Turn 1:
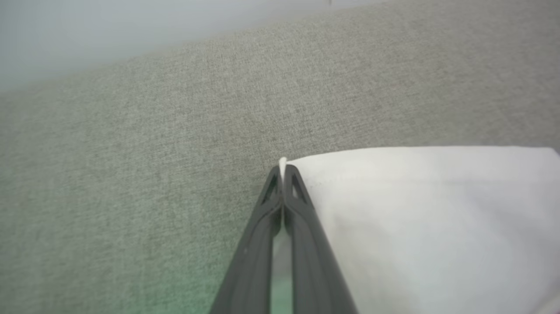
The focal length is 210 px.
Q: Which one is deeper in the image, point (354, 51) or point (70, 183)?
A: point (354, 51)
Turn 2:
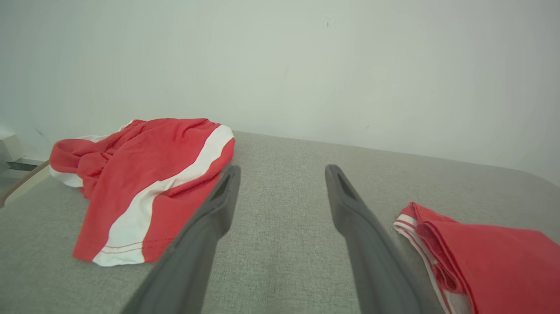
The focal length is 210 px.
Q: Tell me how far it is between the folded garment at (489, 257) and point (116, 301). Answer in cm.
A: approximately 33.9 centimeters
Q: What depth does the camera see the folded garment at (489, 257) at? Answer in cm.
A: approximately 19.5 centimeters
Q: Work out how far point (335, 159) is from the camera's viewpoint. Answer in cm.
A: approximately 38.9 centimeters
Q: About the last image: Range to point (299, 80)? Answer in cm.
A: approximately 57.9 centimeters
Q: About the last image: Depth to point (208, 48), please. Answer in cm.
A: approximately 54.1 centimeters
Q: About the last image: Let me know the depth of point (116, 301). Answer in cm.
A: approximately 16.1 centimeters
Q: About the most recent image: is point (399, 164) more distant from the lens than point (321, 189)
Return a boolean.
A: true
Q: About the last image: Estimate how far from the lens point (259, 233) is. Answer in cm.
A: approximately 22.7 centimeters
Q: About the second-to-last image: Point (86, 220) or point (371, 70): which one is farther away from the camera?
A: point (371, 70)
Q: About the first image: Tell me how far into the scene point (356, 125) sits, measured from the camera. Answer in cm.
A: approximately 9.8 centimeters
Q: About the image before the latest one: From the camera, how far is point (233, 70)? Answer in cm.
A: approximately 11.5 centimeters
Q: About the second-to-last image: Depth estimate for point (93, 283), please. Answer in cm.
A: approximately 7.7 centimeters
